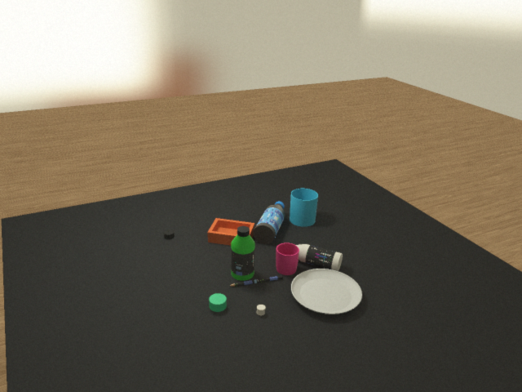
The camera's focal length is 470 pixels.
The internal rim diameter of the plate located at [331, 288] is 16.3 centimeters.
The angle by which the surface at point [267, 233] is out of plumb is 1 deg.
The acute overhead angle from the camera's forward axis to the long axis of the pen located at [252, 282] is 72 deg.
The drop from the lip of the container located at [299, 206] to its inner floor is 8.4 centimeters.
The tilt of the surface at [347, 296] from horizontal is 2 deg.
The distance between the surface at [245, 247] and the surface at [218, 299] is 14.1 centimeters.
